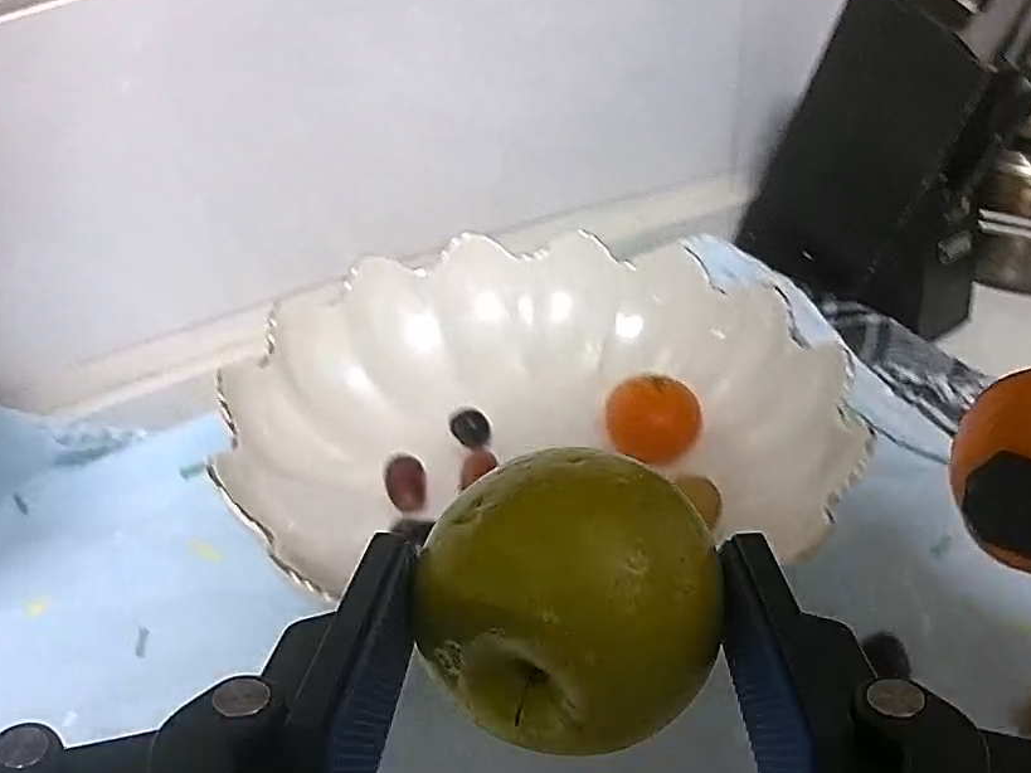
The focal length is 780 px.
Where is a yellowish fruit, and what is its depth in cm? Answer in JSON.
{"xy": [572, 579], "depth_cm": 10.0}
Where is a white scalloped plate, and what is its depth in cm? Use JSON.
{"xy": [369, 364], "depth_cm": 40.7}
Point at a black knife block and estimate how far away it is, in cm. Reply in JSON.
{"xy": [851, 210], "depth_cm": 48.0}
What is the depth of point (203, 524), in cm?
34.2
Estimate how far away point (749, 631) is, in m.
0.10
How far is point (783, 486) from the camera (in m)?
0.33
